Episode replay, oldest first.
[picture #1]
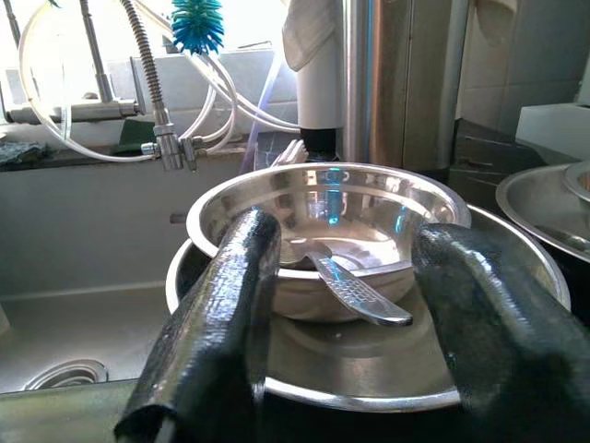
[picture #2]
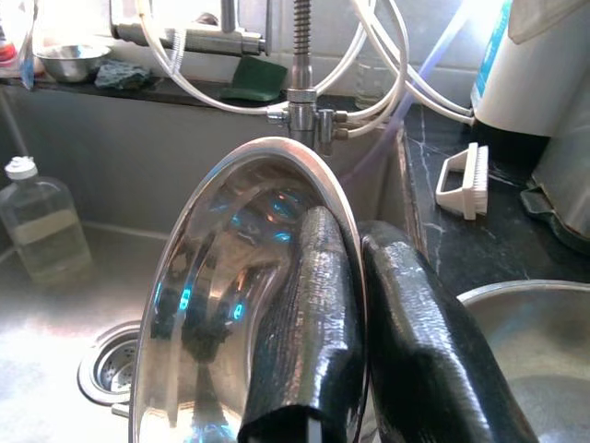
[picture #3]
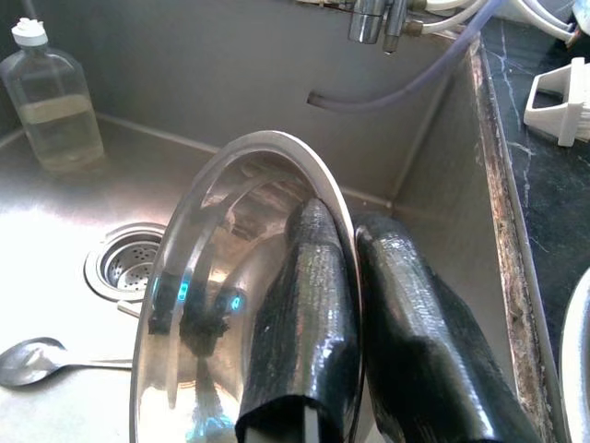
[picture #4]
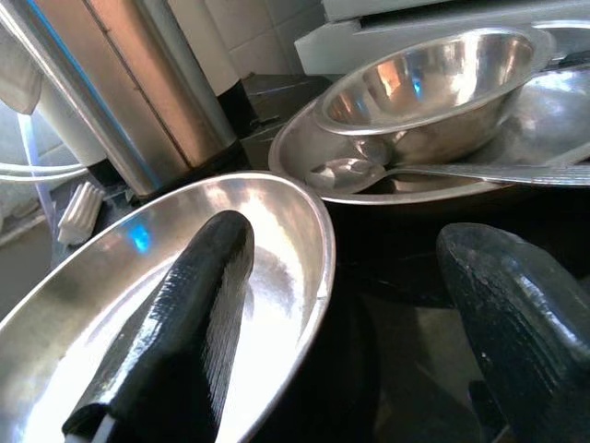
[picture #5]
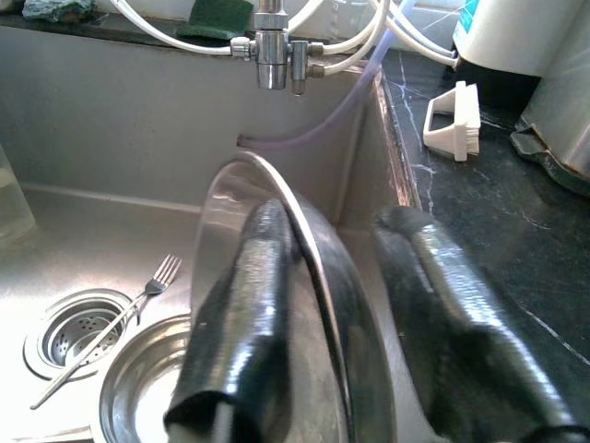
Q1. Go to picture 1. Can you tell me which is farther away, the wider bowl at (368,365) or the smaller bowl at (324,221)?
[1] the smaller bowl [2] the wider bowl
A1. [1] the smaller bowl

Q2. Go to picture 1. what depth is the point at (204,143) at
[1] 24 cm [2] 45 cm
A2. [2] 45 cm

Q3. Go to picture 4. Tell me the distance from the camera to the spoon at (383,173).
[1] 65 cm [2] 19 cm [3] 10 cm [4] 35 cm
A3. [2] 19 cm

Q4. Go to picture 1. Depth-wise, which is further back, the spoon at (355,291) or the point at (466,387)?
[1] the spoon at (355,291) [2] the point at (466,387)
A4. [1] the spoon at (355,291)

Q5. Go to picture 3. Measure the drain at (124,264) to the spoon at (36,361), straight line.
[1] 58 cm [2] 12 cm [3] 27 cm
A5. [2] 12 cm

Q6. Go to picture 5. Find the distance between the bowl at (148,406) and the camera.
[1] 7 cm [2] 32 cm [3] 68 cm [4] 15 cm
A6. [2] 32 cm

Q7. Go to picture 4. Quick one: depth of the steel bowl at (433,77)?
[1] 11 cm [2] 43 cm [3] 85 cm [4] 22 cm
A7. [4] 22 cm

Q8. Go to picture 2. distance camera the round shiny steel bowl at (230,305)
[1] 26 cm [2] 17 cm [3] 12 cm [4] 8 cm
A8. [2] 17 cm

